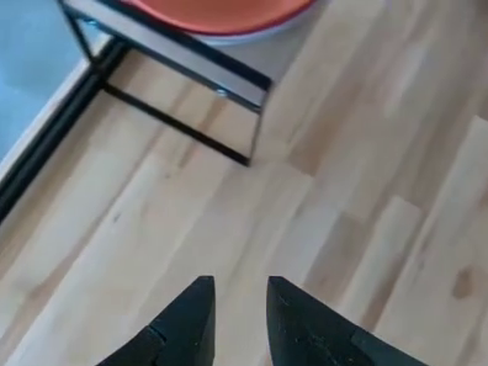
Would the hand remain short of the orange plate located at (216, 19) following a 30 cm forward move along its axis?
no
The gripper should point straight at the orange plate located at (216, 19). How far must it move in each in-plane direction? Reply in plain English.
The lateral and vertical move bringing the gripper in line with the orange plate located at (216, 19) is 0.6 cm to the left and 9.8 cm up.
